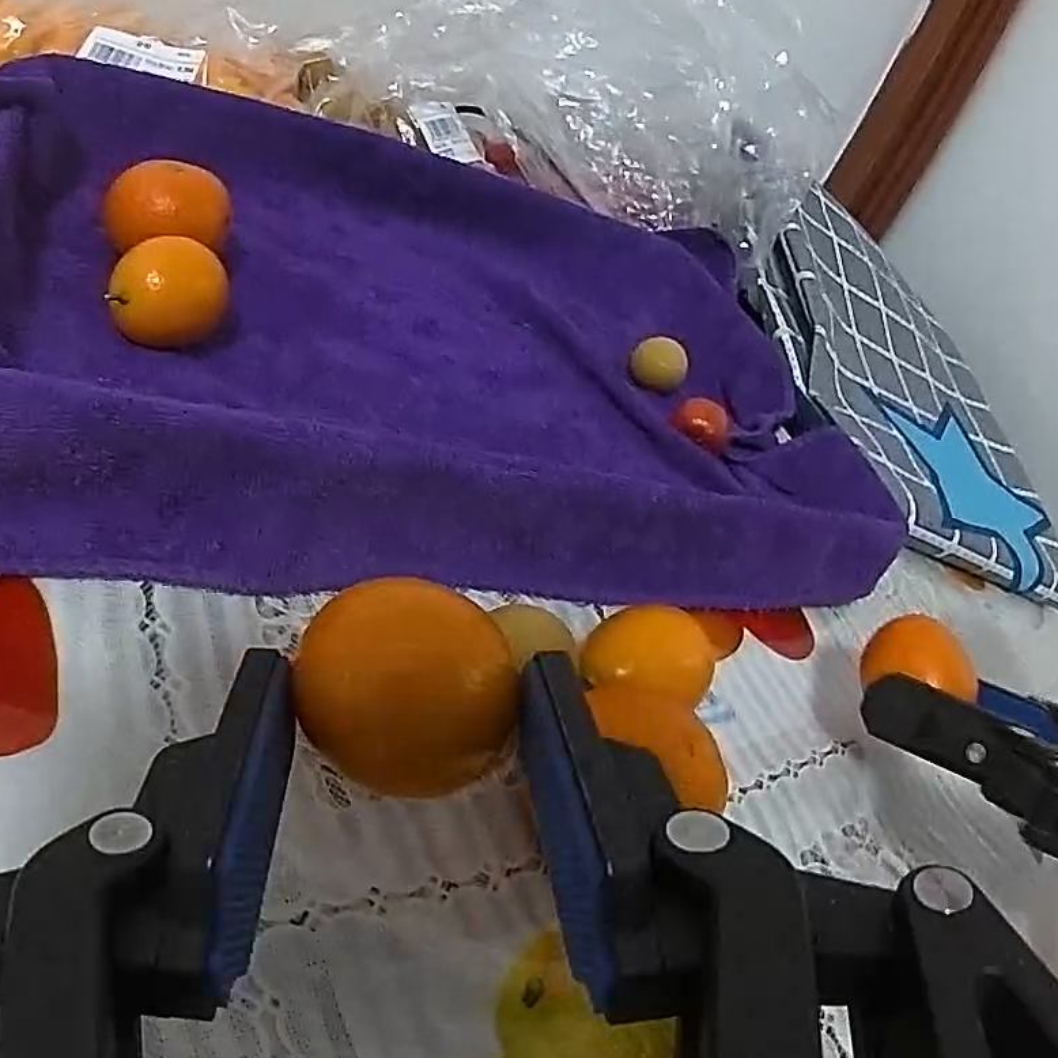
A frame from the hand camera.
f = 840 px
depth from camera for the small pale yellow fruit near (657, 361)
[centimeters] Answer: 33.1 centimeters.
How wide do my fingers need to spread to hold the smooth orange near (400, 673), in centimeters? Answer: 3.3 centimeters.
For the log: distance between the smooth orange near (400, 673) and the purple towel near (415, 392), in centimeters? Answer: 15.9 centimeters.
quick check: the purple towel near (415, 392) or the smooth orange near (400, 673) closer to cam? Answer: The smooth orange.
